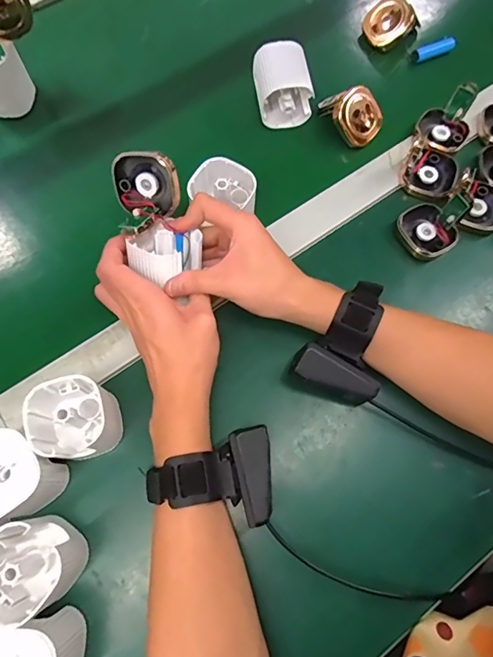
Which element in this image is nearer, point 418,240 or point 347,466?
point 347,466

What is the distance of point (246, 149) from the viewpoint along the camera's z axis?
534 mm

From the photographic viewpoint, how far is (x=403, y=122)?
1.723 ft

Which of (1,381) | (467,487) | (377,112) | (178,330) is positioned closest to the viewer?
(178,330)

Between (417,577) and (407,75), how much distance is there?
540 mm

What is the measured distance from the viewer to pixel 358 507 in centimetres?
37.3

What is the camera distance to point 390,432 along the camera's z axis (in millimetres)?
387

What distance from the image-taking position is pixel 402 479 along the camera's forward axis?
38.1 cm

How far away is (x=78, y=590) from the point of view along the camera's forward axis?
1.135 ft

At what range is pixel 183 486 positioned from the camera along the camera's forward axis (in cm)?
31.7

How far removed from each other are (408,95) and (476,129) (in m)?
0.096

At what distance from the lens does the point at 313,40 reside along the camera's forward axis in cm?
52.7

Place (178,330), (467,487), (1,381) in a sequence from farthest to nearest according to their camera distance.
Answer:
1. (1,381)
2. (467,487)
3. (178,330)

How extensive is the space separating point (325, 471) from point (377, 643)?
0.125m

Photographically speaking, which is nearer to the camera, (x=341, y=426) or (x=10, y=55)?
(x=341, y=426)

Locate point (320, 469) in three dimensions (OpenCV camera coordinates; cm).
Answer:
(6.1, 11.7, 37.9)

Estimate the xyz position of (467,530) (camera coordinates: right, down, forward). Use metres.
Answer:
(0.180, 0.165, 0.371)

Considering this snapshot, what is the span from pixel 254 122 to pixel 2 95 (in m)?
0.266

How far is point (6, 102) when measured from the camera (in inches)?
18.67

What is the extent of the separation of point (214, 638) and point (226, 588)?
29 mm

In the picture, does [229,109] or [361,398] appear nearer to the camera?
[361,398]

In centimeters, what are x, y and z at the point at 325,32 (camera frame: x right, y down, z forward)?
(9.4, -35.1, 53.2)

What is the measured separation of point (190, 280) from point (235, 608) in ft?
0.764
